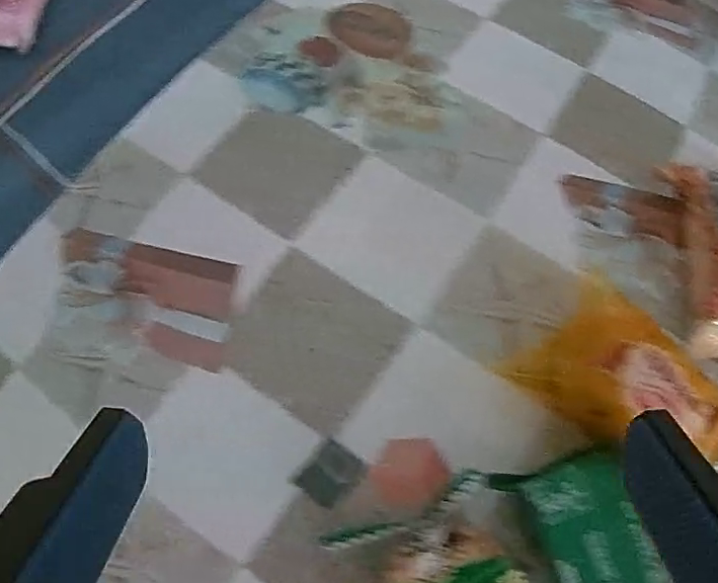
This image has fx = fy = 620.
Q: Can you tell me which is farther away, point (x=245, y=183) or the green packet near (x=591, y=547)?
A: point (x=245, y=183)
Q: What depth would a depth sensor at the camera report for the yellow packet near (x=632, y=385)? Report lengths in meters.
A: 0.202
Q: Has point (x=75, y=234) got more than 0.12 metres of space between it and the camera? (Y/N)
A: Y.
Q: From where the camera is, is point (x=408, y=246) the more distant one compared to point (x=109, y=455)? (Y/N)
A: Y.
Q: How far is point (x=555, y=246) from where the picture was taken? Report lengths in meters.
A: 0.272
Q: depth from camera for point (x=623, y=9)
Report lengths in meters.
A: 0.339
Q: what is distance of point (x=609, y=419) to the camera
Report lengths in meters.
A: 0.206
